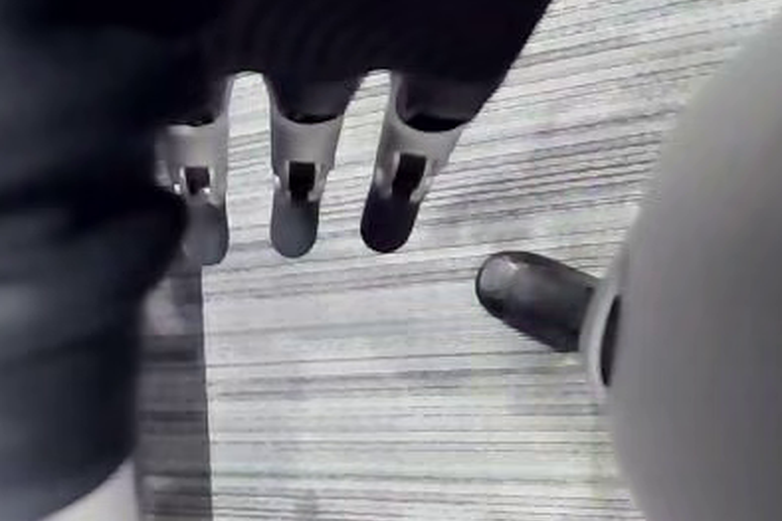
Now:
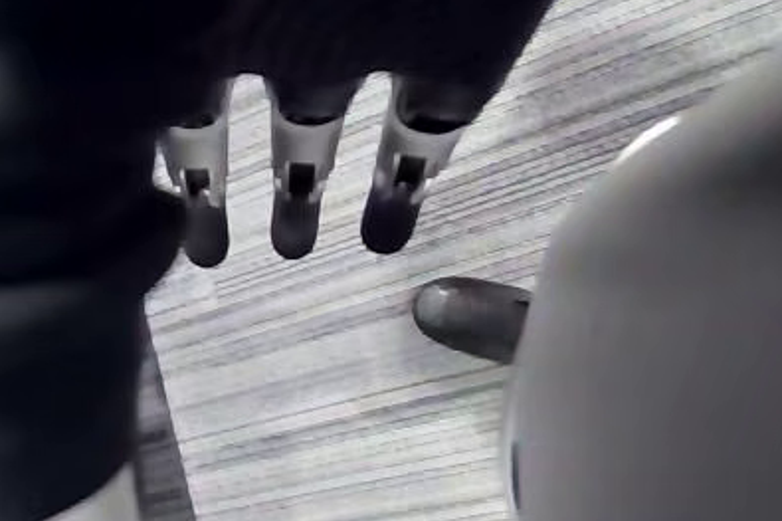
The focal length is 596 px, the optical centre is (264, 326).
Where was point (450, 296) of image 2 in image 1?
[518, 272]
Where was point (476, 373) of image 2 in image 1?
[522, 355]
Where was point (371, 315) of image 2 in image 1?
[430, 275]
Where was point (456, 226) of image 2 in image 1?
[539, 202]
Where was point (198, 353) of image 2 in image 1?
[244, 281]
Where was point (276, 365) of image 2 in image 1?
[320, 309]
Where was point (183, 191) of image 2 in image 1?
on the gripper
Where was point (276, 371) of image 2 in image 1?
[319, 315]
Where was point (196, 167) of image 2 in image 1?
on the gripper
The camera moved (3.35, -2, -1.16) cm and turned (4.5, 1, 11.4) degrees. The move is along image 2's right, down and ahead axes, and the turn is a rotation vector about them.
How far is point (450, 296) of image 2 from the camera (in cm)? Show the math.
In image 1: (518, 272)
Lens distortion: small
Corrected for the turn = (518, 272) rotated by (-4.5, -1, -11.4) degrees = (493, 272)
Shift in x = 493 - 450 = 43 px
Pixels from centre = 493 - 264 = 229 px
Depth = (focal length * move right - pixels from centre * move ahead) / shift = (596 * 3.35 - 229 * (-1.16)) / 43 = (1996.6 - (-265.64)) / 43 = 2262.24 / 43 = 52.6 cm
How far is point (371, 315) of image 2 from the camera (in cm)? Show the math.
In image 1: (430, 275)
Lens distortion: small
Corrected for the turn = (430, 275) rotated by (-4.5, -1, -11.4) degrees = (409, 291)
Shift in x = 409 - 371 = 38 px
Pixels from centre = 409 - 264 = 145 px
Depth = (focal length * move right - pixels from centre * move ahead) / shift = (596 * 3.35 - 145 * (-1.16)) / 38 = (1996.6 - (-168.2)) / 38 = 2164.8 / 38 = 57.0 cm
